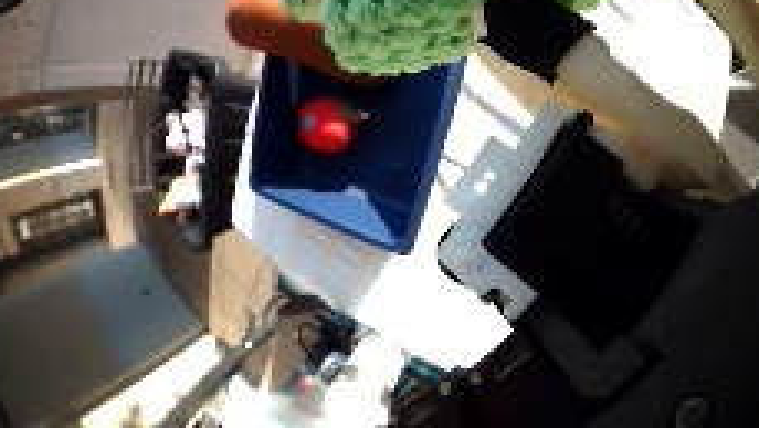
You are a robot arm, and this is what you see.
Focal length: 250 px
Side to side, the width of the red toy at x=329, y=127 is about 7.2 cm.
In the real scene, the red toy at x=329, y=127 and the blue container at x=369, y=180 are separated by 10.3 cm, point to point.
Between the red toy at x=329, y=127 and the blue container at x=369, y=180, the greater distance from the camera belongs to the blue container.
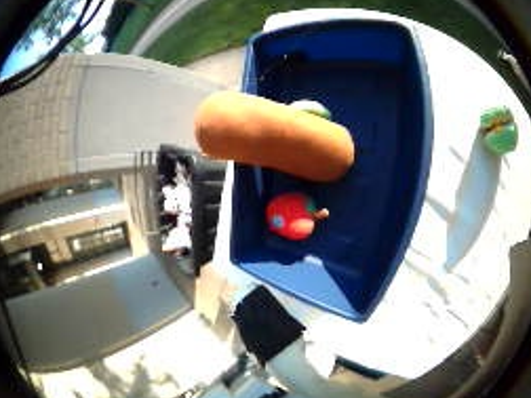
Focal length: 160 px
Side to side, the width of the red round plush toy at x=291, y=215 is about 7.9 cm.
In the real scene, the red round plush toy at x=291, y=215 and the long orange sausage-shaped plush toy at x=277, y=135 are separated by 11.6 cm, point to point.
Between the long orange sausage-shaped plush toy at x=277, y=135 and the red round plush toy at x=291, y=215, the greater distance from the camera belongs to the red round plush toy.
